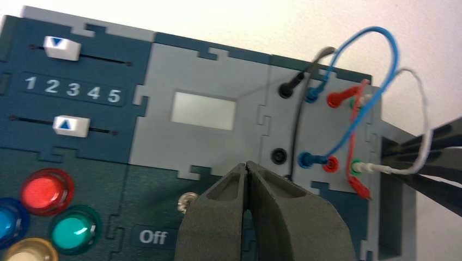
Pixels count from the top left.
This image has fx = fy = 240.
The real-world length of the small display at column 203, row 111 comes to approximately 0.05 metres.
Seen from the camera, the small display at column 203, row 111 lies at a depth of 0.18 metres.
